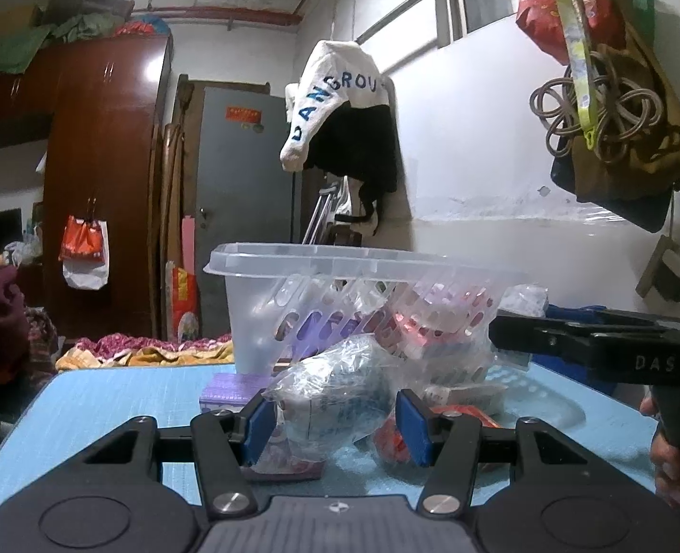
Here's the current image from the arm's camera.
between pixel (260, 190) and pixel (519, 514) which is further from camera pixel (260, 190)
Kindly provide the distance between pixel (414, 235) and pixel (586, 253). Use cm. Leave out the unit. 71.4
Pixel (586, 253) and pixel (537, 248): which one is nearer to the camera? pixel (586, 253)
Check which of pixel (85, 355) and pixel (386, 541) is farther from the camera. pixel (85, 355)
